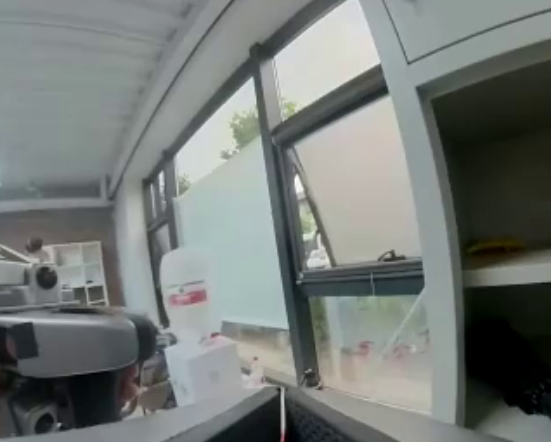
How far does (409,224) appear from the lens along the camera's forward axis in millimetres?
1045

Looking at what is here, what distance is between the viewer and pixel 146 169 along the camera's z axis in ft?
10.24

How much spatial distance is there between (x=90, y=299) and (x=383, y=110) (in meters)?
4.17

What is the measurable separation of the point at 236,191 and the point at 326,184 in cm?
74.0

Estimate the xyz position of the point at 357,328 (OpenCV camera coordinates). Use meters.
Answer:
(0.417, 0.541, 1.212)

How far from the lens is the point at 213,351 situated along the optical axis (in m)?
1.11

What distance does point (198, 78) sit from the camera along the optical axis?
1856 mm

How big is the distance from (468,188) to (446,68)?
400 millimetres

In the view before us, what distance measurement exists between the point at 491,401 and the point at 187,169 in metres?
2.69

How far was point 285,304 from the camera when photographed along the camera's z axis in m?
1.41

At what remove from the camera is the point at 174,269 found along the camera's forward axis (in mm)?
1179

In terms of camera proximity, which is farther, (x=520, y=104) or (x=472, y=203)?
(x=472, y=203)

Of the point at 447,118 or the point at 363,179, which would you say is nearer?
the point at 447,118

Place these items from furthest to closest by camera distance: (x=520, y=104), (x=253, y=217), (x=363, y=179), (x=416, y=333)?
1. (x=253, y=217)
2. (x=363, y=179)
3. (x=416, y=333)
4. (x=520, y=104)

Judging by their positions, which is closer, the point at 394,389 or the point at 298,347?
the point at 394,389

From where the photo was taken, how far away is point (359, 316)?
47.24 inches

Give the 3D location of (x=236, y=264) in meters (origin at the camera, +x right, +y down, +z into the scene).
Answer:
(-0.288, 0.314, 1.890)

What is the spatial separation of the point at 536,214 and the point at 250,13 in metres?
1.69

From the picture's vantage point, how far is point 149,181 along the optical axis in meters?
3.31

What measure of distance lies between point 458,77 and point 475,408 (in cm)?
43.5

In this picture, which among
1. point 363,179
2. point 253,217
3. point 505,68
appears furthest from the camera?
point 253,217

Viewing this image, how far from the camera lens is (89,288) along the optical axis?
330.9 centimetres

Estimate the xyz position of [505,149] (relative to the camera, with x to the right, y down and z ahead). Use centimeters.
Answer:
(50.1, -17.3, 45.8)
